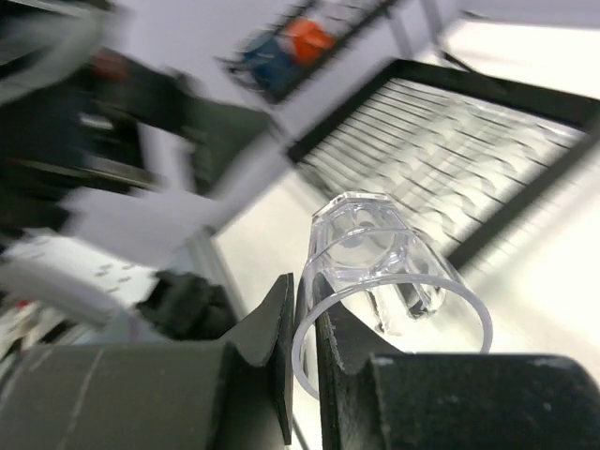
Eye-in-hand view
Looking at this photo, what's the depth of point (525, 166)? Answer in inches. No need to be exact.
Approx. 18 in.
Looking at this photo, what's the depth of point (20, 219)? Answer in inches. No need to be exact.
Approx. 10 in.
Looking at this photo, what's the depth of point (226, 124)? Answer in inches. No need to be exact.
Approx. 8 in.
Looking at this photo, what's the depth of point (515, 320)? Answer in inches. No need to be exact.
Approx. 15 in.
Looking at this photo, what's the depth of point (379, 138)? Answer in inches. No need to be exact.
Approx. 26 in.
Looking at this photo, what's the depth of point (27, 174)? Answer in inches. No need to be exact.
Approx. 9 in.
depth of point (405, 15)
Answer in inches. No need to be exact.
Approx. 30 in.
